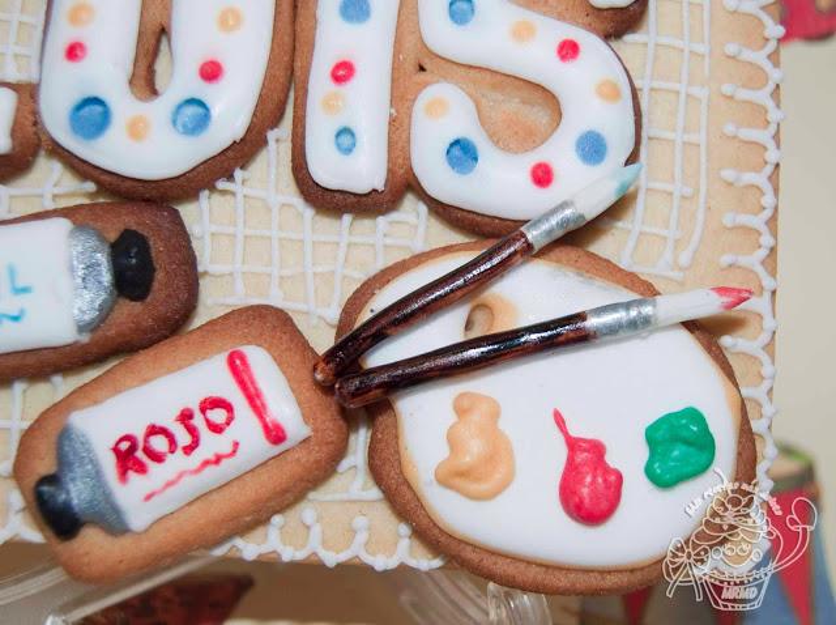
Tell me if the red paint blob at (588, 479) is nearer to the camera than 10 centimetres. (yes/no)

No.

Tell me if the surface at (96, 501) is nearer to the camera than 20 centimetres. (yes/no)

No.

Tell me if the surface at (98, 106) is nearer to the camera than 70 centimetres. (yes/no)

Yes.

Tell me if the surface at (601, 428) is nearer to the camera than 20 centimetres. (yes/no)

No.

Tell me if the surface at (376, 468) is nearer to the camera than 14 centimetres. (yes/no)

No.

